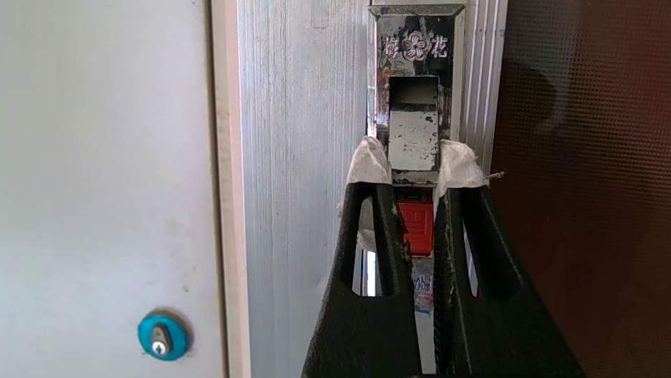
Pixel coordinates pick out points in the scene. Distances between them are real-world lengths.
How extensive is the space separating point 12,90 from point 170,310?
22.5 cm

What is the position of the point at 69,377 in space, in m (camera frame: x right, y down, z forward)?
(-0.258, 0.183, 0.471)

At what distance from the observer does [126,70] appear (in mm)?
366

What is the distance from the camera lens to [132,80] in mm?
368

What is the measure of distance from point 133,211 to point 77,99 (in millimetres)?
100

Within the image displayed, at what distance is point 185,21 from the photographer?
347 millimetres

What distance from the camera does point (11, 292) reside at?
1.477ft

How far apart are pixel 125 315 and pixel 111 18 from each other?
26.0cm

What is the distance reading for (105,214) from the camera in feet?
1.346

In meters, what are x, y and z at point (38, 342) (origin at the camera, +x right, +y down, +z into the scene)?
(-0.283, 0.146, 0.463)

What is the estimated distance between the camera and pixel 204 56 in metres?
0.354

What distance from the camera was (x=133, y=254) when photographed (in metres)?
0.418

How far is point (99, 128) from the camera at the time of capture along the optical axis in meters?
0.386

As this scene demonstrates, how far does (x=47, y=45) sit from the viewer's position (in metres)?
0.371

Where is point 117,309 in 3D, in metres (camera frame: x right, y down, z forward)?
(-0.199, 0.110, 0.438)

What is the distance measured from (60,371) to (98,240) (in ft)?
0.500

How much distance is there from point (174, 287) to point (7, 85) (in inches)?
8.44

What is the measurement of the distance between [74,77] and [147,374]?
0.279m
